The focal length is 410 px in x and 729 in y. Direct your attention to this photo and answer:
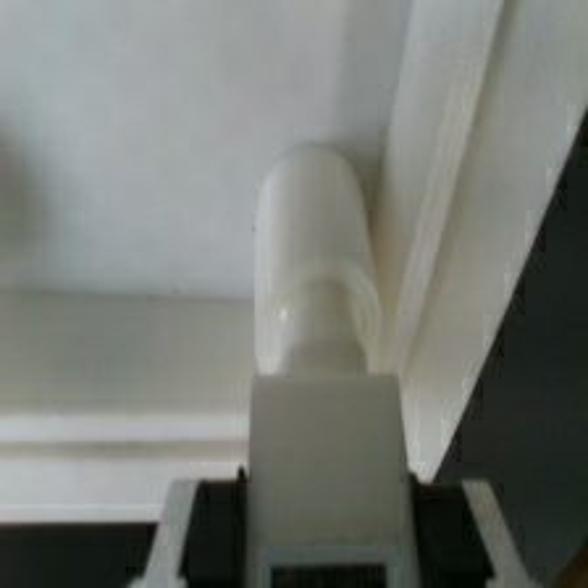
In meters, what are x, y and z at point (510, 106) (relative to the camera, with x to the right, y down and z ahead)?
(0.044, -0.022, 0.087)

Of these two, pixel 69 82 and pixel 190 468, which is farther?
pixel 190 468

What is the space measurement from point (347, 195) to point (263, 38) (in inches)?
1.24

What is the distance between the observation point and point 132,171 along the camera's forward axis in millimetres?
114

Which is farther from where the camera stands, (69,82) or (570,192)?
(570,192)

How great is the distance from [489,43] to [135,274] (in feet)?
0.34

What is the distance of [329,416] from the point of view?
0.243 ft

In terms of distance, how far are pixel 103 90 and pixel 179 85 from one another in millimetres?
19

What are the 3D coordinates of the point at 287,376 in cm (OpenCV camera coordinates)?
(-0.2, 0.9, 7.5)

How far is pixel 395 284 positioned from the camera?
0.11 meters

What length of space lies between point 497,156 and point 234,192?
0.07 metres

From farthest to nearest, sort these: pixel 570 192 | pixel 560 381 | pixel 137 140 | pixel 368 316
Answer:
pixel 560 381, pixel 570 192, pixel 137 140, pixel 368 316

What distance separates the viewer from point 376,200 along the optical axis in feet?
0.41

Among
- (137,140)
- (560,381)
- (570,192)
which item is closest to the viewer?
(137,140)

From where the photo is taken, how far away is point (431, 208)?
0.319 feet

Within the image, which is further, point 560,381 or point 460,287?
point 560,381

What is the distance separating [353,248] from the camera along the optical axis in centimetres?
8.8

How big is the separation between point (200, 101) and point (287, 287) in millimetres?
43

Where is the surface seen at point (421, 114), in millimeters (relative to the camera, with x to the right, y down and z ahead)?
(29, -23, 98)

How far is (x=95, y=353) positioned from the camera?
0.12 metres

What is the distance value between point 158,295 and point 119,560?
0.11m

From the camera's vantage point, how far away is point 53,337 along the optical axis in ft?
0.39

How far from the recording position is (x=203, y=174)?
0.12 m
